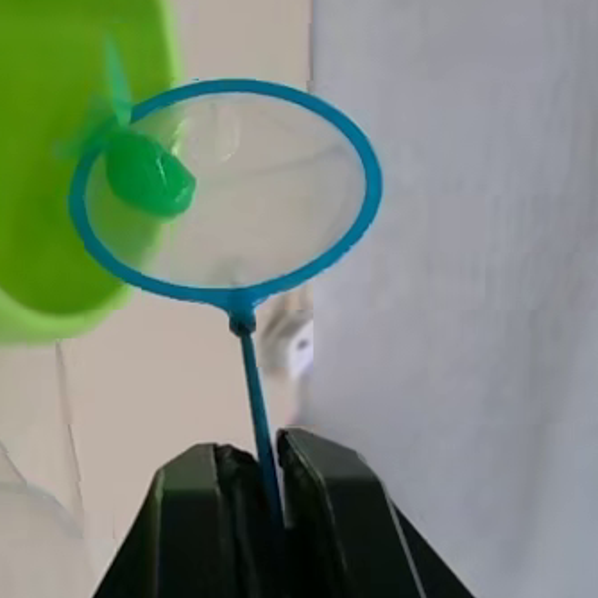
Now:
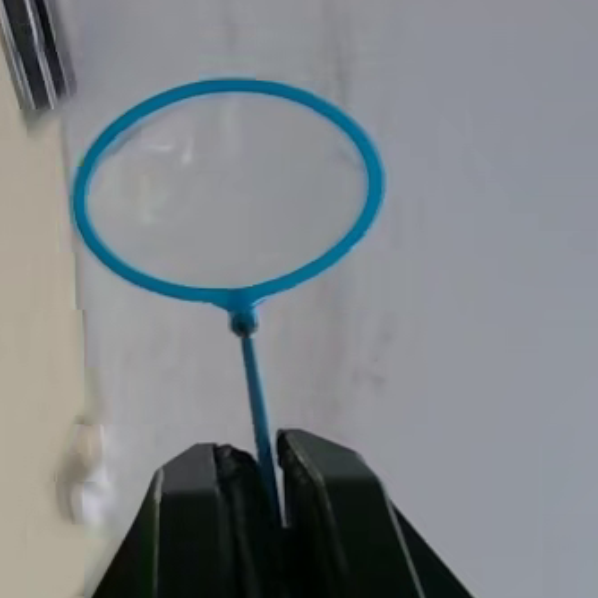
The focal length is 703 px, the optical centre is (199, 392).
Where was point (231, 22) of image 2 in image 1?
out of view
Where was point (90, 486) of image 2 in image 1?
[299, 342]
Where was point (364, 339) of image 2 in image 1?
out of view
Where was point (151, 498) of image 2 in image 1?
on the gripper
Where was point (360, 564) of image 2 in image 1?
on the gripper
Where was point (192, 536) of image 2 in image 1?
on the gripper
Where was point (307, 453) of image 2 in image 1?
on the gripper
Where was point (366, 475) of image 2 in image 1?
on the gripper
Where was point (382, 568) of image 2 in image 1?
on the gripper
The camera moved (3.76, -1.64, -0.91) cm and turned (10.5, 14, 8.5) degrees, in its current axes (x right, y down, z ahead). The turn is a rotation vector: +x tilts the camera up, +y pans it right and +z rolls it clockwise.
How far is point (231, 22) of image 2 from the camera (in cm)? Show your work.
In image 1: out of view, so can't triangulate
Estimated depth ≈ 56.8 cm
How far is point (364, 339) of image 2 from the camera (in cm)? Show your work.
In image 1: out of view, so can't triangulate
Estimated depth ≈ 63.8 cm
